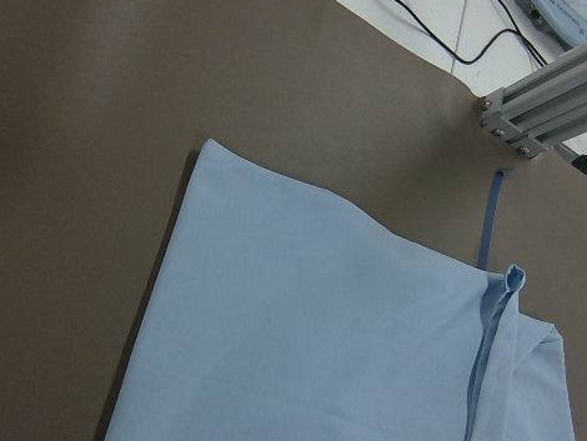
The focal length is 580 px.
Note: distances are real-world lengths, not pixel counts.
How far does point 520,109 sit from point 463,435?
0.260 meters

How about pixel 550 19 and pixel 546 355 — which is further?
pixel 550 19

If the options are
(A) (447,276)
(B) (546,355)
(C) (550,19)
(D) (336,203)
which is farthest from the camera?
(C) (550,19)

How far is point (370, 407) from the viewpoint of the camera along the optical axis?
0.383m

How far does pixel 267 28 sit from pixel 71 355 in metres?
0.258

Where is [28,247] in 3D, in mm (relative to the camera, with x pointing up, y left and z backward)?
(-14, 139, -307)

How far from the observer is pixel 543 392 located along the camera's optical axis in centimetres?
46.5

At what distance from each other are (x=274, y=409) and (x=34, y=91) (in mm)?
229

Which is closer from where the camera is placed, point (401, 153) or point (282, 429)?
point (282, 429)

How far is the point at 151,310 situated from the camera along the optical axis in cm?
33.0

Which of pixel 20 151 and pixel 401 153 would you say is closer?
pixel 20 151

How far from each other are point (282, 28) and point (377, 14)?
0.242 meters

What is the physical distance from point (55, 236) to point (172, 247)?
64 millimetres

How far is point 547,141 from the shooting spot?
0.498 metres

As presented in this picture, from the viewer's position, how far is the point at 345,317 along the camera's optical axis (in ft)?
1.285

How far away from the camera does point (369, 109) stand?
44.9 cm

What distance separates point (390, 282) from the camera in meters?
0.417

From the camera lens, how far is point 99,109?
345mm

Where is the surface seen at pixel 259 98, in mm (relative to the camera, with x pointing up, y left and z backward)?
(84, 24, -403)

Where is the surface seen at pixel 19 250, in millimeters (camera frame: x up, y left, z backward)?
(-16, 142, -305)

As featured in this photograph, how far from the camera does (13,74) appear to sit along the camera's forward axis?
32.6 cm

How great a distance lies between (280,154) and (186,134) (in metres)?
0.066

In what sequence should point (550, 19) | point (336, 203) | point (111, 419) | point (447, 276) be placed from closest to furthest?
point (111, 419)
point (336, 203)
point (447, 276)
point (550, 19)
